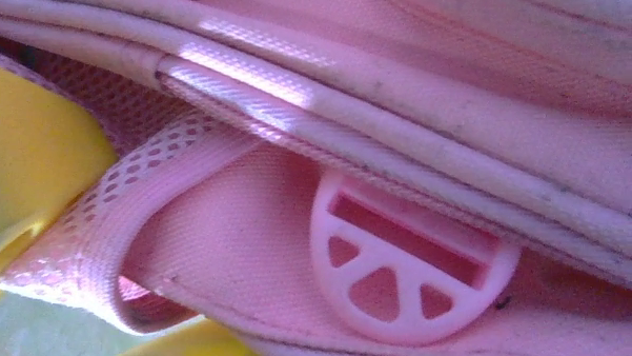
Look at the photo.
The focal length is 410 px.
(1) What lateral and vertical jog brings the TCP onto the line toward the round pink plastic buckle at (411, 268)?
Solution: 1.6 centimetres right, 2.9 centimetres up.
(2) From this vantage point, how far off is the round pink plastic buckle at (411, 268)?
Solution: 6.4 centimetres.
